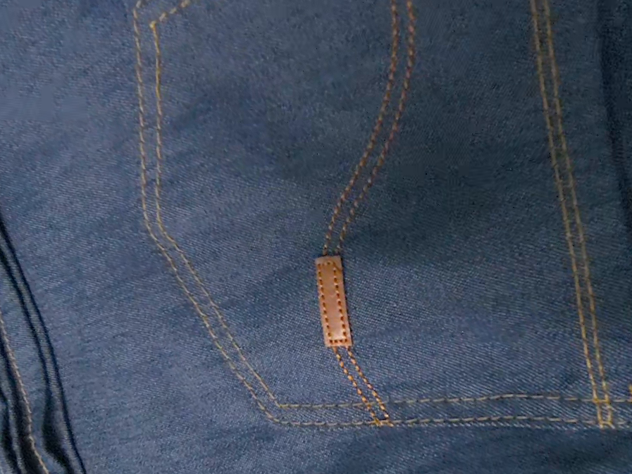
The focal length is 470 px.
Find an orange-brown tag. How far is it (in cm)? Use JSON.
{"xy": [327, 263], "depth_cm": 15.8}
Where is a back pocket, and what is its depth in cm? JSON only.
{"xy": [379, 196], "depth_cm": 15.0}
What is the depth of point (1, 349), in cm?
21.5
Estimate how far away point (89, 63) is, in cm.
17.8
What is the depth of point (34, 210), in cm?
19.7
